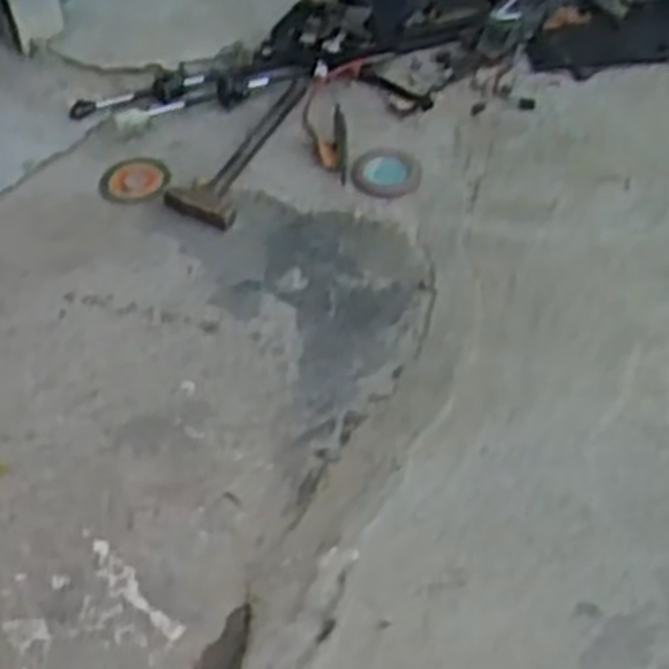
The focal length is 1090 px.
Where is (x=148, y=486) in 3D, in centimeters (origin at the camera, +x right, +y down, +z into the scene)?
(-18.4, 15.0, 108.1)

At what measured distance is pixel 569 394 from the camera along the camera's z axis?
3.764ft

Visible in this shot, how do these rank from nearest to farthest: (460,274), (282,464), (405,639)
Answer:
1. (405,639)
2. (282,464)
3. (460,274)

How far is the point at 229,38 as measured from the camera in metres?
1.586

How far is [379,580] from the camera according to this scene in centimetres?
99.3

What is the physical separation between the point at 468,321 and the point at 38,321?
0.491m

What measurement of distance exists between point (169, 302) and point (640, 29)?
827 millimetres

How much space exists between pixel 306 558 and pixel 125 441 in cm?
23.5

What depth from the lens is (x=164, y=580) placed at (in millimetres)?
1008

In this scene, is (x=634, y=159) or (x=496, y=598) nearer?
(x=496, y=598)

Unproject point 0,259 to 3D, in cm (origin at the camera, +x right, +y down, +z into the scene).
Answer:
(-40.3, -9.0, 129.6)

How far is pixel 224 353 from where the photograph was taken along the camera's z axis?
1195mm

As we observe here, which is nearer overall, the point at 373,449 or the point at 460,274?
the point at 373,449

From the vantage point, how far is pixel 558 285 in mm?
1274

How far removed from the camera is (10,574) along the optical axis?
1.006 metres

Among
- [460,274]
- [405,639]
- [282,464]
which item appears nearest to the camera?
[405,639]

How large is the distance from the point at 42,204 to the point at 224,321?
32.5 cm

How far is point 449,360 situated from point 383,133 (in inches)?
15.60

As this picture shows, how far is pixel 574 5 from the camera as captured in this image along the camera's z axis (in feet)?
5.281

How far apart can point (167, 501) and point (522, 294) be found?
0.478 metres

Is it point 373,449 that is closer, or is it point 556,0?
point 373,449

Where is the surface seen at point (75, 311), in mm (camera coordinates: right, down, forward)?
(-299, -26, 1244)

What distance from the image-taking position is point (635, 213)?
1338 millimetres
